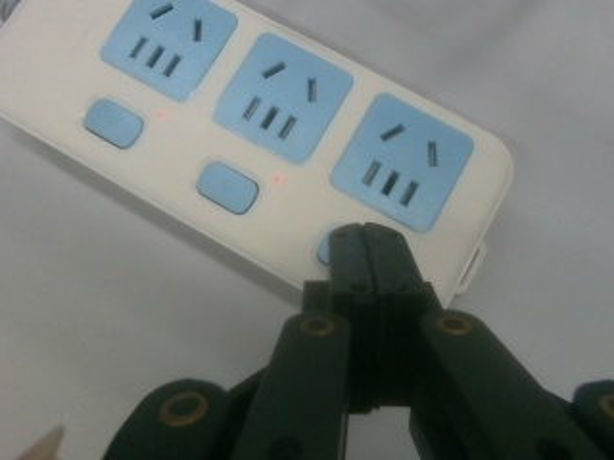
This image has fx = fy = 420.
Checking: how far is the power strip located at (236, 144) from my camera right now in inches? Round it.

5

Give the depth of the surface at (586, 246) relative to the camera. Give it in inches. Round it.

6

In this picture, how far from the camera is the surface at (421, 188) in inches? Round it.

5

